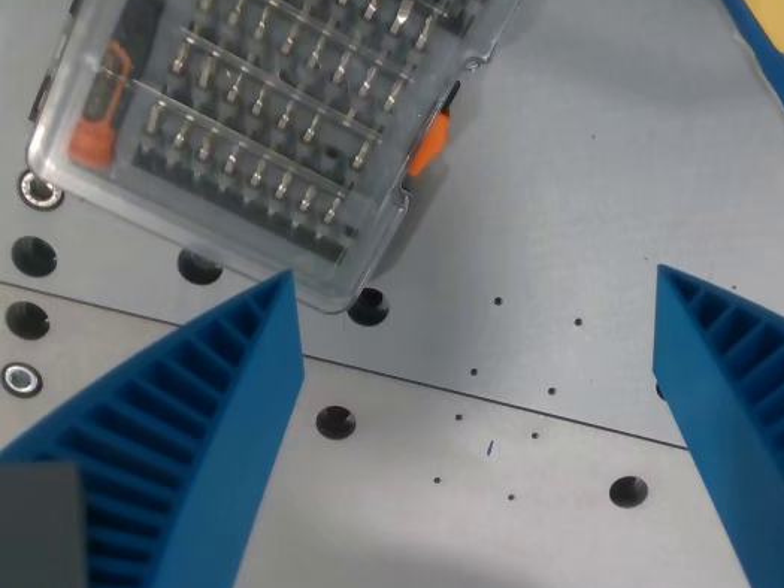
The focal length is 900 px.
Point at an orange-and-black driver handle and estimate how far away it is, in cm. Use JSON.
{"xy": [105, 100], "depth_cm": 32.7}
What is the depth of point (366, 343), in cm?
39.0
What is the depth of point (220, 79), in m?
0.324
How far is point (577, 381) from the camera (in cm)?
39.9
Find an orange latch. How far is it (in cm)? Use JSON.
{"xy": [430, 145], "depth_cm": 33.4}
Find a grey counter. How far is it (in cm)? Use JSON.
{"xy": [598, 196], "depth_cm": 36.2}
